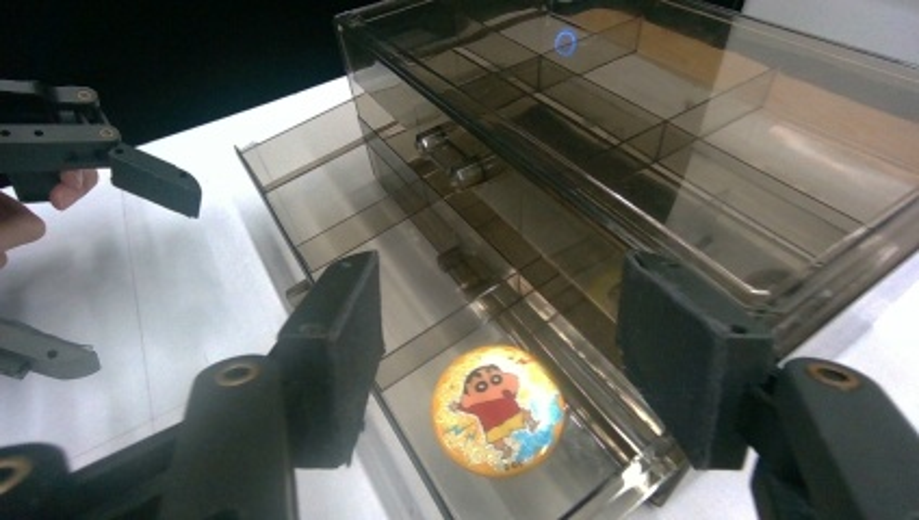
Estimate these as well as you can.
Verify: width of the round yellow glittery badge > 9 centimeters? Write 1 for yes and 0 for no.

0

